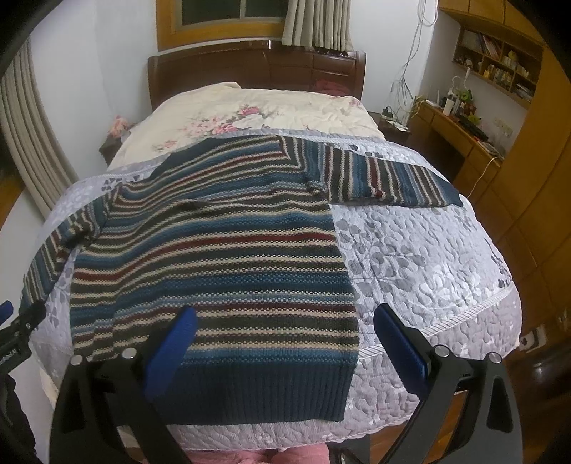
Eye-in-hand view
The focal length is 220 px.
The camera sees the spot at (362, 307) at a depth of three hundred fourteen millimetres.
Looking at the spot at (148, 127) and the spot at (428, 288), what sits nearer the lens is the spot at (428, 288).
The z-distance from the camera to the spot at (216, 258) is three hundred two millimetres.
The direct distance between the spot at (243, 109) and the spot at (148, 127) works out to six hundred fourteen millimetres.
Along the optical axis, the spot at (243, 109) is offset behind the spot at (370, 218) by seven hundred four millimetres.
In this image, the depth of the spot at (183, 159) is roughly four hundred fifty-two millimetres.
